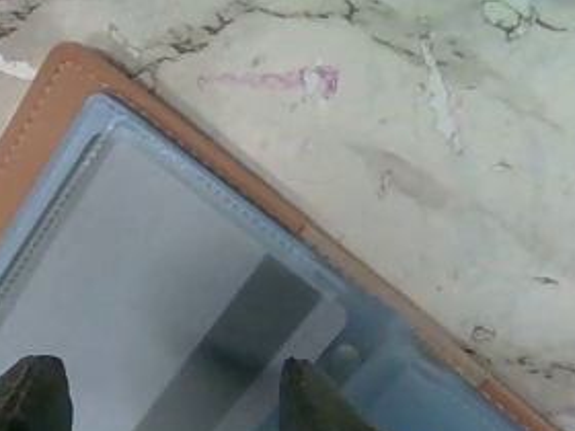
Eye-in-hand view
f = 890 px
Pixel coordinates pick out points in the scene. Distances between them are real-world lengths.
Going straight from pixel <95, 345> to pixel <23, 185> covers 3.6 cm.
The depth of pixel <247, 85> is 16.6 cm.
In this image, the depth of pixel <124, 214> is roughly 17.4 cm.
The direct distance between pixel <247, 85> and pixel <126, 15> works out to 2.7 cm.
Measured in 3D, the distance from pixel <50, 37> to pixel <124, 214> is 3.8 cm.
From the lens, pixel <126, 15> is about 17.0 cm away.
The estimated depth of pixel <399, 384> from the camera is 16.3 cm.
